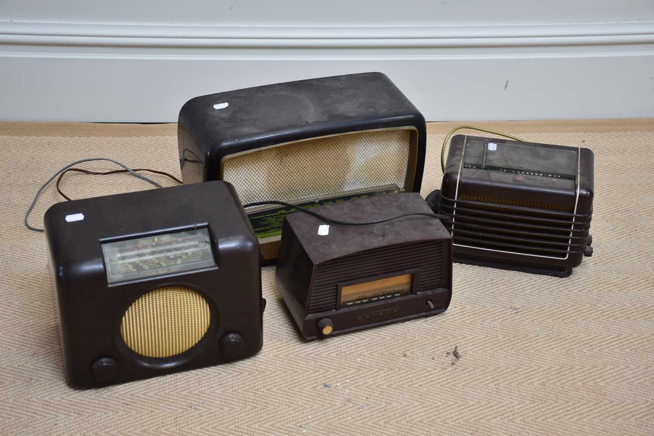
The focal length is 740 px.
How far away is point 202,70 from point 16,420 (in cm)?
107

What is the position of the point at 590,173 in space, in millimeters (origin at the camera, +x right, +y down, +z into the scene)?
(525, -90, 1480)

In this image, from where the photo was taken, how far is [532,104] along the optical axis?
2.11 m

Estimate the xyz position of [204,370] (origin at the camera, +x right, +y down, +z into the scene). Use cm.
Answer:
(-22, 27, 131)

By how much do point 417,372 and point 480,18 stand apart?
1.06 m

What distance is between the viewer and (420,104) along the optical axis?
2084 millimetres

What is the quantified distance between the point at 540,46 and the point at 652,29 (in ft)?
0.98

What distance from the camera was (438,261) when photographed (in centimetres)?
137

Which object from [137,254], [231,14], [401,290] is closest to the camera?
[137,254]

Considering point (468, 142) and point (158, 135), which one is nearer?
point (468, 142)

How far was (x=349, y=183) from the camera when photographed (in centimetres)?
151

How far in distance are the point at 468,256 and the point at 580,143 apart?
2.12 feet

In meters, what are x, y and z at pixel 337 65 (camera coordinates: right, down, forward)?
(0.03, -0.41, 2.01)

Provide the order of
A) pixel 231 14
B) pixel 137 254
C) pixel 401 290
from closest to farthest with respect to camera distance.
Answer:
pixel 137 254, pixel 401 290, pixel 231 14

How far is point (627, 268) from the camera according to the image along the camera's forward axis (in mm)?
1574

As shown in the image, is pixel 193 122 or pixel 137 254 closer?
pixel 137 254

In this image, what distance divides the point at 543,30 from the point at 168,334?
4.34 feet

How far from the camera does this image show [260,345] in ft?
4.37

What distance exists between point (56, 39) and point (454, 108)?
107 centimetres

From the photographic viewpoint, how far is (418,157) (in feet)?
4.94

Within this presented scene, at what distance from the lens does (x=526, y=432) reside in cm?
122

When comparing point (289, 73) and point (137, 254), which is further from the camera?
point (289, 73)

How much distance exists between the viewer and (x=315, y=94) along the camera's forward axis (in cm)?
150
